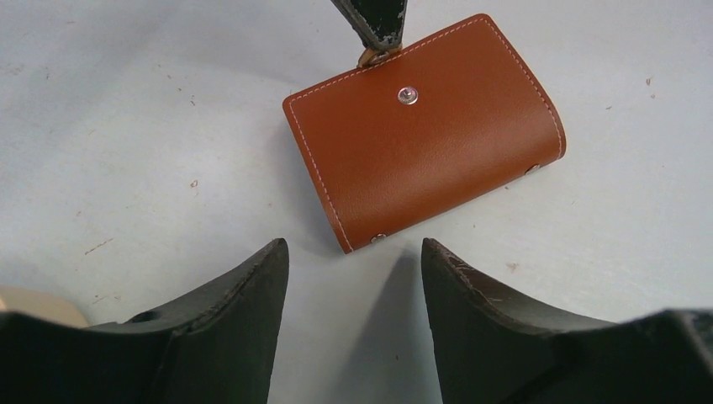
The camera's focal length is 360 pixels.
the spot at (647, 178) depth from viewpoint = 15.7 centimetres.
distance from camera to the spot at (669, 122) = 16.5 centimetres.
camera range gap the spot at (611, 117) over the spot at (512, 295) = 8.4 centimetres.
